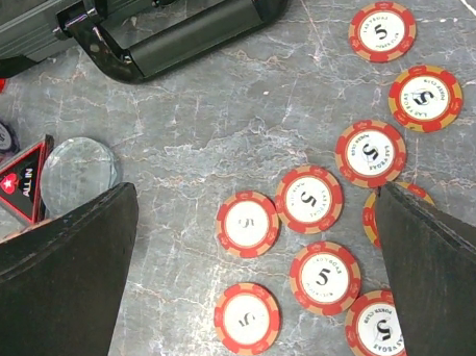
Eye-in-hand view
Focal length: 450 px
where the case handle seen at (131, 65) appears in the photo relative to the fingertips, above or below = above
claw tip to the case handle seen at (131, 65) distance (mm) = 185
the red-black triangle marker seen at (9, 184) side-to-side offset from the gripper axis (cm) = left 18
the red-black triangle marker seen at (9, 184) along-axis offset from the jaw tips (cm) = 10
